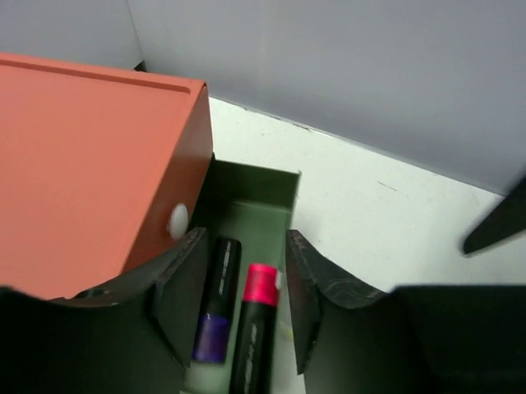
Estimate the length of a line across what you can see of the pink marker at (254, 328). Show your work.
Real span: about 2.8 cm
Edges: (237, 327), (273, 331)
Span in pixels = sqrt((273 - 237)^2 + (331 - 327)^2) = 36 px
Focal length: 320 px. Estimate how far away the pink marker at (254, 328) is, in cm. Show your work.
Distance = focal length * real span / span in pixels = 320 * 2.8 / 36 = 24.9 cm
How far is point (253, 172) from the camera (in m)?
0.293
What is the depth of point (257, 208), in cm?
33.1
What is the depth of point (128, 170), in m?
0.171
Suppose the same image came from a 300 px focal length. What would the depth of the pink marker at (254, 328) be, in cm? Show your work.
Distance = focal length * real span / span in pixels = 300 * 2.8 / 36 = 23.3 cm
